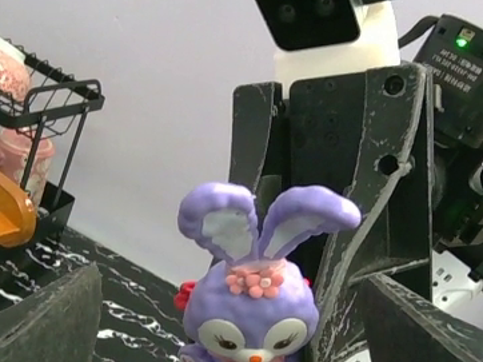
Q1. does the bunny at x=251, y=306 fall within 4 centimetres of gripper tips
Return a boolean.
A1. True

